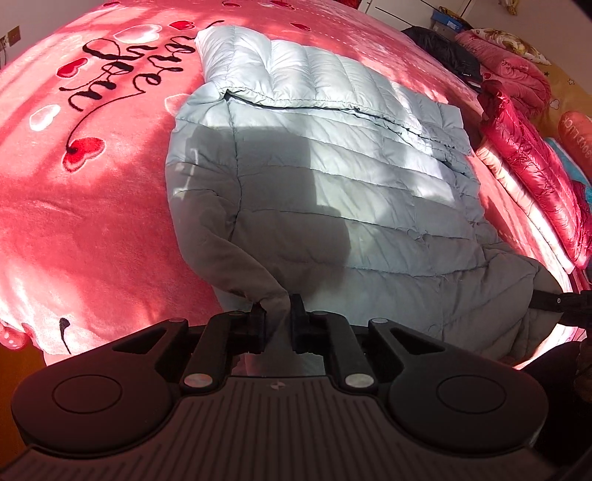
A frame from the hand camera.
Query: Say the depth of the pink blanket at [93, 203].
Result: about 16.8 cm
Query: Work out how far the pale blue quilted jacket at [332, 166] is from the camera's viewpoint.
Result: about 23.4 cm
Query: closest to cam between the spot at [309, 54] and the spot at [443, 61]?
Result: the spot at [309, 54]
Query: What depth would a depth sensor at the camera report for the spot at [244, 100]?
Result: about 24.0 cm
